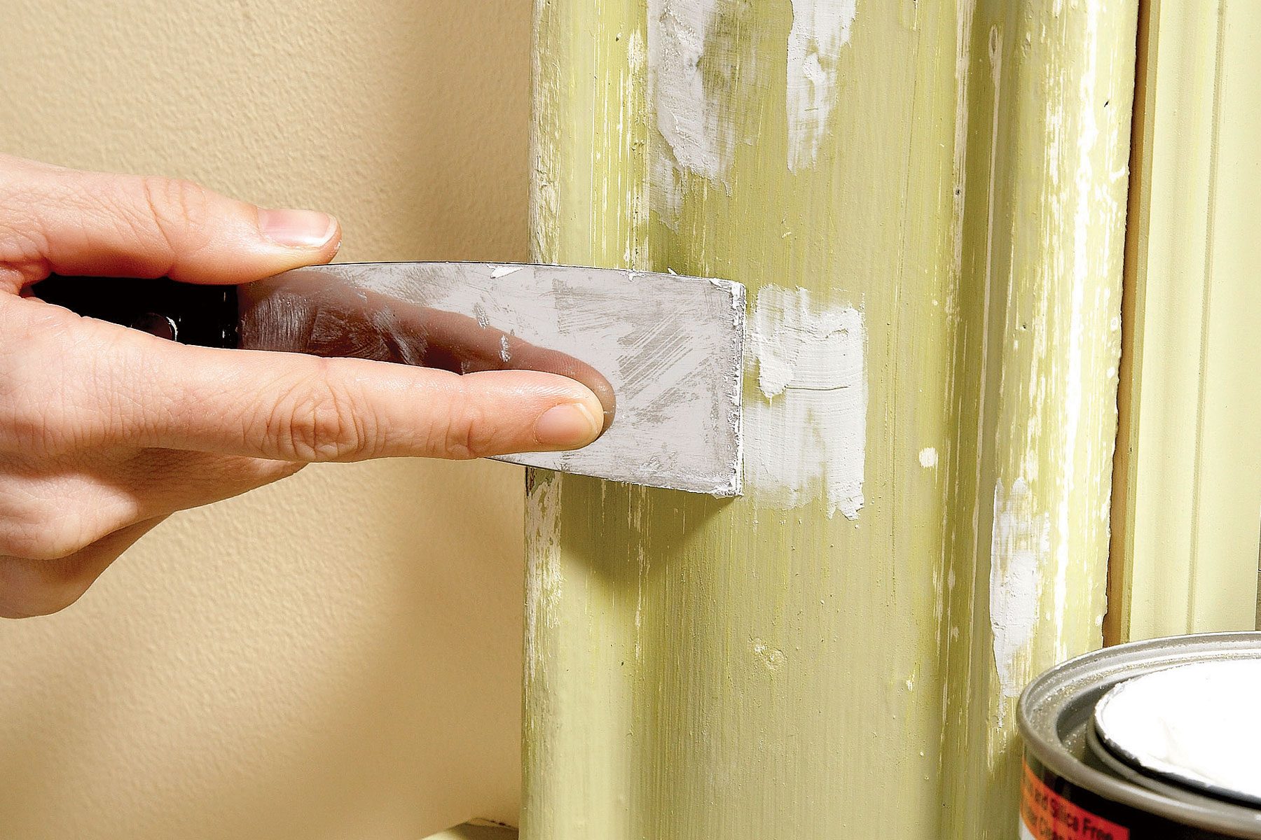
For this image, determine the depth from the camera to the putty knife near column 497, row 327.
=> roughly 19.8 centimetres
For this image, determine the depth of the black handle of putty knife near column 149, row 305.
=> roughly 22.2 centimetres
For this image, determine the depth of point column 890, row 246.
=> roughly 18.8 centimetres
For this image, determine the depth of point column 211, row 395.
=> roughly 19.6 centimetres
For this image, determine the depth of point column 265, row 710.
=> roughly 28.8 centimetres
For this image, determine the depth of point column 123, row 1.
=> roughly 27.5 centimetres
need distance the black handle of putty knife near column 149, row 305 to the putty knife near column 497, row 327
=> roughly 7.3 centimetres
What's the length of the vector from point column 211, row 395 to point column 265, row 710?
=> roughly 12.1 centimetres
